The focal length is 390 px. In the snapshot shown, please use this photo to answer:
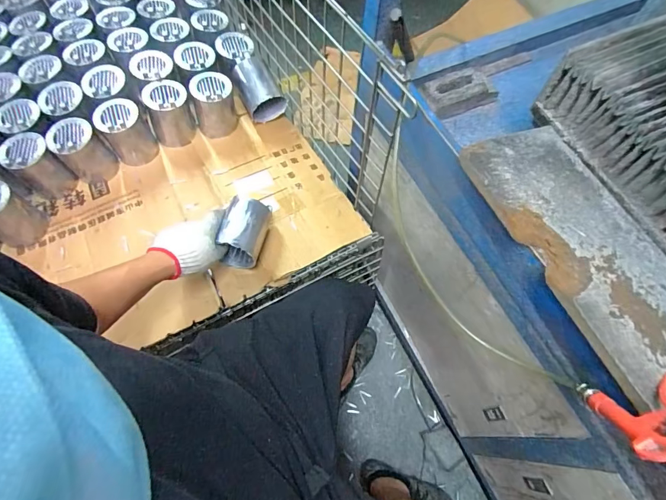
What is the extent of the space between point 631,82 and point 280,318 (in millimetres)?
600

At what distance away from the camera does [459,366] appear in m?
0.861

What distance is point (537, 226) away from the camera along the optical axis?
476 mm

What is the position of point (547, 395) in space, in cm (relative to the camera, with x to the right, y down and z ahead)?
(31.9, 21.6, 57.7)

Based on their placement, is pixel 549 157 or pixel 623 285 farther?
pixel 549 157

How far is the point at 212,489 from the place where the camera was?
0.311 metres

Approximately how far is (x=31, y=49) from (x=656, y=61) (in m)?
1.153

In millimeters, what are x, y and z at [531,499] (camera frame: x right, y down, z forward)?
(398, 499, 780)

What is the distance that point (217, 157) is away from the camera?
0.887 meters

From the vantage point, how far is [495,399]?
0.752m

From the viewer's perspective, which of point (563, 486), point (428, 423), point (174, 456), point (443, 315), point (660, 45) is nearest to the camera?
point (174, 456)

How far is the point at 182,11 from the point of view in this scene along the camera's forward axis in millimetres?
933

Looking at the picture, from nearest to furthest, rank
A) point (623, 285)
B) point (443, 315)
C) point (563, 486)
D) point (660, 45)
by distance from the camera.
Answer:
1. point (623, 285)
2. point (660, 45)
3. point (563, 486)
4. point (443, 315)

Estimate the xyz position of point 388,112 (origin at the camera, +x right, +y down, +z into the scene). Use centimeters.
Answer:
(8.8, -22.0, 62.6)

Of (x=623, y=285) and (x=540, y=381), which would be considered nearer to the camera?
(x=623, y=285)

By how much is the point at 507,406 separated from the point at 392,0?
2.339ft

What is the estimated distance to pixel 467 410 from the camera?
92.0cm

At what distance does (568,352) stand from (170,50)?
96.1cm

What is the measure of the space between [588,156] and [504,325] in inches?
10.78

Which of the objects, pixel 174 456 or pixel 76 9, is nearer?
pixel 174 456

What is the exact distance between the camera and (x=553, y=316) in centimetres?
48.8

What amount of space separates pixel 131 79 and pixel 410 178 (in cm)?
62.6

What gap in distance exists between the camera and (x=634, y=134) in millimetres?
483
